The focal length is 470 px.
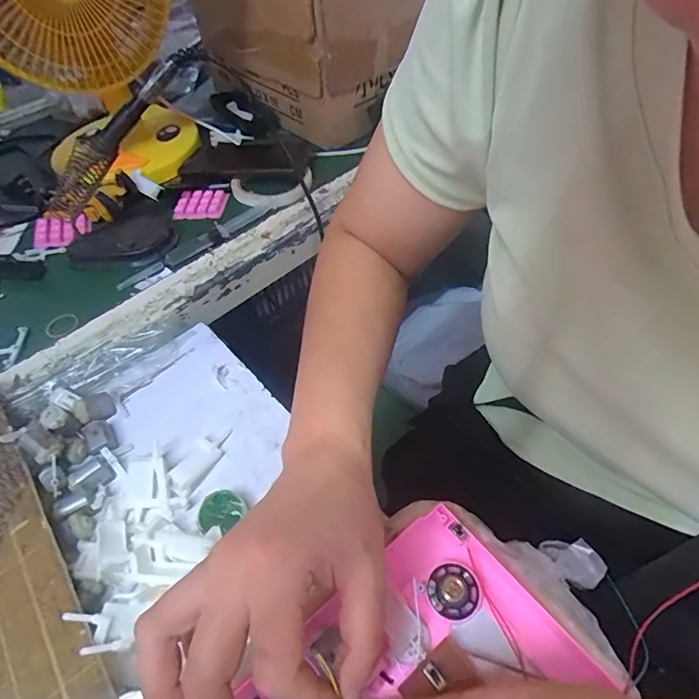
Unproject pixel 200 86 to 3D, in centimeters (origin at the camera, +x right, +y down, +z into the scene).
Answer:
(-24.1, -42.4, 75.1)

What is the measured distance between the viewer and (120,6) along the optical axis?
495 mm

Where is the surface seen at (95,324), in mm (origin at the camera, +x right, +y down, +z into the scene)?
(-240, -24, 445)

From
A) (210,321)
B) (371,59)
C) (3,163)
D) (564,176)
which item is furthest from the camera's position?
(3,163)

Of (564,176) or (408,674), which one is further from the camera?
(408,674)

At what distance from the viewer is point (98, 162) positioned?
454mm

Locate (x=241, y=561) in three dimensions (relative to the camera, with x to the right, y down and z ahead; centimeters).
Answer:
(-4.7, 9.3, 20.6)

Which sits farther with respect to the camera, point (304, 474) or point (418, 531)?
point (418, 531)

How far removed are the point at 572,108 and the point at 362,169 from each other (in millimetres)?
188

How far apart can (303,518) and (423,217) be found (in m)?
0.26

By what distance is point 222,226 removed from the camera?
1.731 ft

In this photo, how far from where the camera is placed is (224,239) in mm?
516

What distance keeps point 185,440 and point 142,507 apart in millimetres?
59

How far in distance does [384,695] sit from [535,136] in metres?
0.29

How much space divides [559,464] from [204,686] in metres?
0.29

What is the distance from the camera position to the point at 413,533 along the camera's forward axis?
28.0 centimetres

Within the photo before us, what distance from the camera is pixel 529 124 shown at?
23.2 centimetres

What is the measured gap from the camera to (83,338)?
0.43 m

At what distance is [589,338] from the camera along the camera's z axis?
23.5 centimetres

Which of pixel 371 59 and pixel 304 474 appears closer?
pixel 304 474

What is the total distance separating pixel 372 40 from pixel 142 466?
0.53 meters

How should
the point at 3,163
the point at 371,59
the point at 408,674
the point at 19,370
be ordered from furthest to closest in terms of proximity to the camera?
the point at 3,163, the point at 371,59, the point at 19,370, the point at 408,674

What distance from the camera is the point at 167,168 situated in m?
0.61
